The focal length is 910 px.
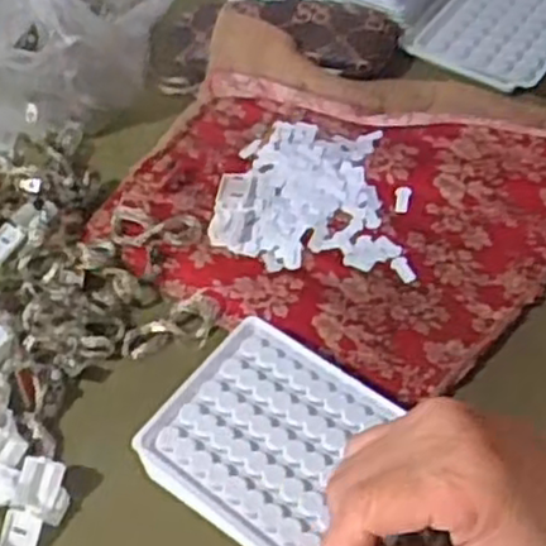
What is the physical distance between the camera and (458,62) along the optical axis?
61.9 centimetres

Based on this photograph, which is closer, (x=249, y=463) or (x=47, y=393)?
(x=249, y=463)

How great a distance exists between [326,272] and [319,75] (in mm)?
150

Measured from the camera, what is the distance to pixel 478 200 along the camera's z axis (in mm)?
543

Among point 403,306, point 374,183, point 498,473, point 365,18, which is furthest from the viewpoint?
point 365,18

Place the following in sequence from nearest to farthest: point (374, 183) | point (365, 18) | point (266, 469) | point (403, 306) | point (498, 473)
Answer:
1. point (498, 473)
2. point (266, 469)
3. point (403, 306)
4. point (374, 183)
5. point (365, 18)

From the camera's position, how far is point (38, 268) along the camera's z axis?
0.57 meters

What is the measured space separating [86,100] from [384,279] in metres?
0.26

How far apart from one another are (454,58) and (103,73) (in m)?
0.24

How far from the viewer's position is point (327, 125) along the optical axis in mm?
603

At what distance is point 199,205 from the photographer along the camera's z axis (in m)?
0.59

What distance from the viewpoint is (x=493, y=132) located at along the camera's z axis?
56.1cm

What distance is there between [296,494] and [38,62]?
32.6 centimetres

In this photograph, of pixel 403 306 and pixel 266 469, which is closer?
pixel 266 469

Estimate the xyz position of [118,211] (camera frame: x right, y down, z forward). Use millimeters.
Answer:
(-97, -39, 579)

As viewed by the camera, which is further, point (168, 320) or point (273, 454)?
point (168, 320)

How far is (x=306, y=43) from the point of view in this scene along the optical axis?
24.27 inches

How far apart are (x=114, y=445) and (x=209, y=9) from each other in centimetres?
33.0

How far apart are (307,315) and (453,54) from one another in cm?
22.8

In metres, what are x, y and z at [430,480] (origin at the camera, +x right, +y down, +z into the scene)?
(0.054, 0.071, 0.309)

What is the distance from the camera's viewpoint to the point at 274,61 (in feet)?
2.00

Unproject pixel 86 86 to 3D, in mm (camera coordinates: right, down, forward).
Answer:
(-126, -126, 623)

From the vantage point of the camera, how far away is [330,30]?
24.27 inches
